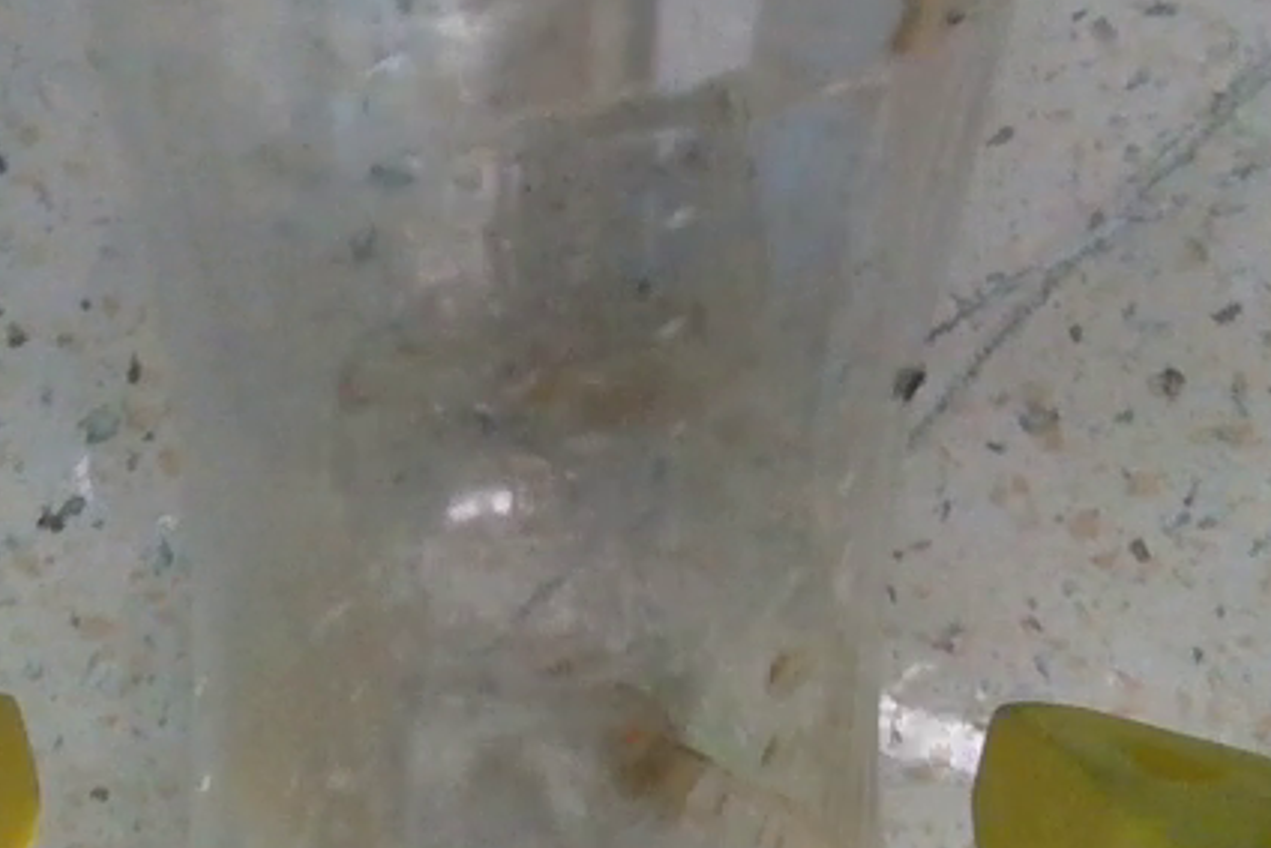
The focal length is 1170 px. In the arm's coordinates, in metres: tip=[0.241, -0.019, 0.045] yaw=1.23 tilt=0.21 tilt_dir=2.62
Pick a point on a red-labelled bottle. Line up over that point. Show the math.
Red-labelled bottle: at (544, 367)
Going straight down, the gripper lands at: (489, 573)
Offset right in the image ≈ 0.006 m
Offset up in the image ≈ 0.022 m
Image right, in the arm's axes = (cos(yaw), sin(yaw)) = (cos(1.23), sin(1.23)) = (0.334, 0.942)
Image up, in the arm's axes = (-sin(yaw), cos(yaw)) = (-0.942, 0.334)
Move = offset right × image right + offset up × image up = 0.006 × (0.334, 0.942) + 0.022 × (-0.942, 0.334) = (-0.019, 0.013) m
Goal = tip + move = (0.241, -0.019) + (-0.019, 0.013) = (0.222, -0.006) m
Length of the move = √((-0.019)² + 0.013²) = 0.023 m
Already lined up (within 0.02 m)? 0.023 ≥ 0.02, so no
